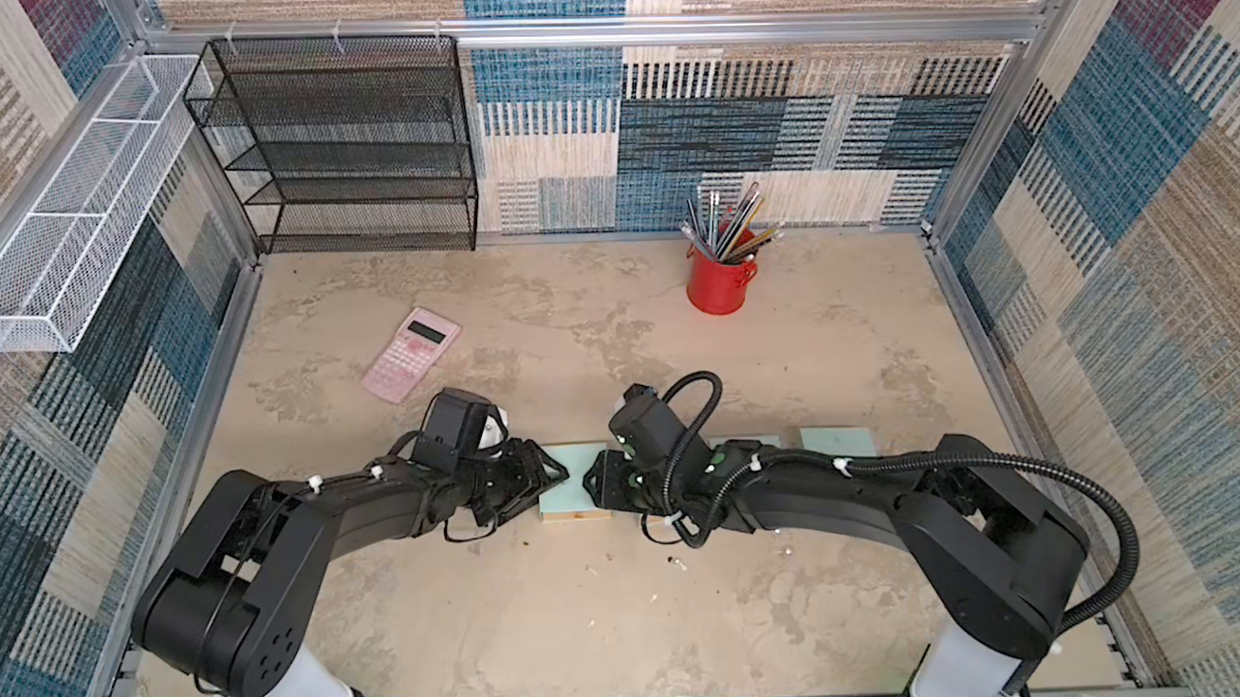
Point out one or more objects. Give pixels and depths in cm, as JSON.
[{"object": "pencils bundle in cup", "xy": [728, 236], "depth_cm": 109.0}, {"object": "pink calculator", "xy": [423, 338], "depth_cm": 108.0}, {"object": "black wire shelf rack", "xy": [328, 137], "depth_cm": 110.1}, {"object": "red pencil cup", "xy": [716, 287], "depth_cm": 111.2}]
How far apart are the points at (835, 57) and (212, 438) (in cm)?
102.7
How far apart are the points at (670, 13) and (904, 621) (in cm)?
80.7
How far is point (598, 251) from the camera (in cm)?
121.8
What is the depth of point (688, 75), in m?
1.04
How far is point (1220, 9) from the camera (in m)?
0.72
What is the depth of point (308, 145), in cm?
111.6
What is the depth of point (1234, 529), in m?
0.72
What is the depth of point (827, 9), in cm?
96.2
